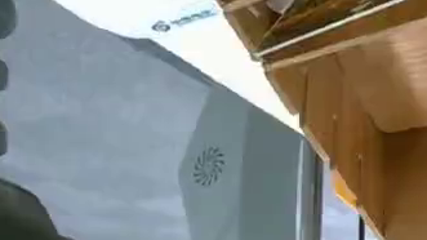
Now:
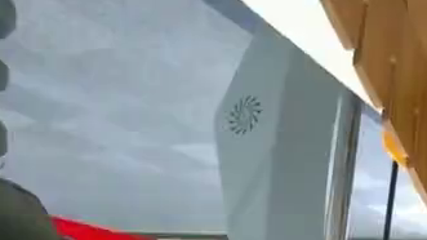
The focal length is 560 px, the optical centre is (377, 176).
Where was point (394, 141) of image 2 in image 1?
[342, 185]
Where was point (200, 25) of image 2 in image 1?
[157, 81]
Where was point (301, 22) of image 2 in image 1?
[254, 82]
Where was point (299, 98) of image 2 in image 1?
[261, 145]
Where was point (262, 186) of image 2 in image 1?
[232, 235]
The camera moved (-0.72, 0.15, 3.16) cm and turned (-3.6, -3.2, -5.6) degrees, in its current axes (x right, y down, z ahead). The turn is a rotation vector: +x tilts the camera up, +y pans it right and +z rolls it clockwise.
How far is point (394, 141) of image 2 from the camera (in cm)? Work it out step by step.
Match in image 1: (342, 185)
Lens distortion: small
With the camera's turn undone = (342, 185) rotated by (3.6, 3.2, 5.6) degrees = (374, 148)
Parallax in x = 374 − 394 = -20 px
Pixels from centre = 374 − 377 = -3 px
Depth = (focal length × move right − pixels from centre × move ahead) ÷ parallax = (560 × (-0.72) − (-3) × 3.16) ÷ (-20) = (-403.2 − (-9.48)) ÷ (-20) = -393.72 ÷ (-20) = 19.7 cm
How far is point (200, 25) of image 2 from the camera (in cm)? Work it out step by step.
Match in image 1: (157, 81)
Lens distortion: small
With the camera's turn undone = (157, 81) rotated by (3.6, 3.2, 5.6) degrees = (201, 27)
Parallax in y = 27 − 25 = 2 px, too small to triangulate
Estimated depth ≈ 188.8 cm
